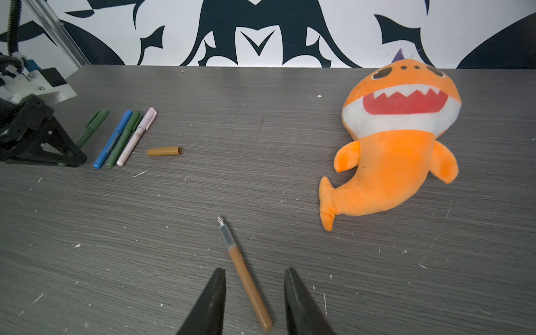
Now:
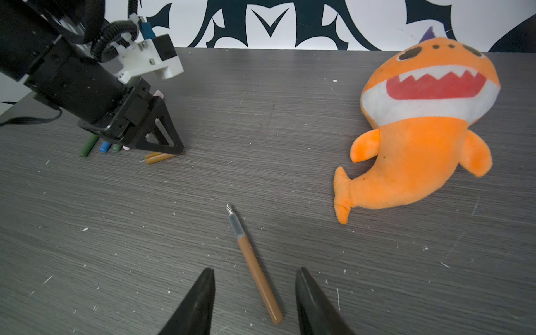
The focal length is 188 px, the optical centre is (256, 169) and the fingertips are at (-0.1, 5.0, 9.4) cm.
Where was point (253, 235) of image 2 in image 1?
[243, 245]
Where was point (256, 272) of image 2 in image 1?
[246, 281]
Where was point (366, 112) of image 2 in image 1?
[347, 125]
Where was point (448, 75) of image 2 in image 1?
[415, 93]
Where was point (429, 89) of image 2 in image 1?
[399, 105]
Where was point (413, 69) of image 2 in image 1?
[385, 87]
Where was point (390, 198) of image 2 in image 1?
[370, 205]
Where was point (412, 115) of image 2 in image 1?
[386, 129]
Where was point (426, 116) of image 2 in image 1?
[398, 129]
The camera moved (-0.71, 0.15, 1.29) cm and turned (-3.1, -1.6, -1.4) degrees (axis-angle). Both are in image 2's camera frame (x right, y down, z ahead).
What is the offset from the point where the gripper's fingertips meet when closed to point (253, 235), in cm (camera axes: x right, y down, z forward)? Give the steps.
In image 1: (243, 245)
Lens distortion: small
With the camera's turn undone = (243, 245) rotated by (3.1, 1.6, 1.4) degrees = (247, 233)
Shift in x = 247 - 253 = -6 px, too small to triangulate
Depth by eye ~ 22.1 cm
Right of the camera ~ -0.3 cm
Down from the camera ~ 7.3 cm
Offset = (right, down, depth) - fingertips = (-0.3, 7.3, 22.1) - (-0.1, 5.0, 9.4) = (-0.2, 2.3, 12.7) cm
Between the fingers? no
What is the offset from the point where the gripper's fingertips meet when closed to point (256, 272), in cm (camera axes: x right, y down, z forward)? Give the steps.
In image 1: (246, 281)
Lens distortion: small
With the camera's turn undone = (246, 281) rotated by (3.1, 1.6, 1.4) degrees = (249, 267)
Shift in x = 249 - 256 = -7 px, too small to triangulate
Depth by eye ~ 19.2 cm
Right of the camera ~ 0.0 cm
Down from the camera ~ 9.9 cm
Offset = (right, down, depth) - fingertips = (0.0, 9.9, 19.2) - (-0.1, 5.0, 9.4) = (0.1, 4.9, 9.8) cm
Between the fingers? no
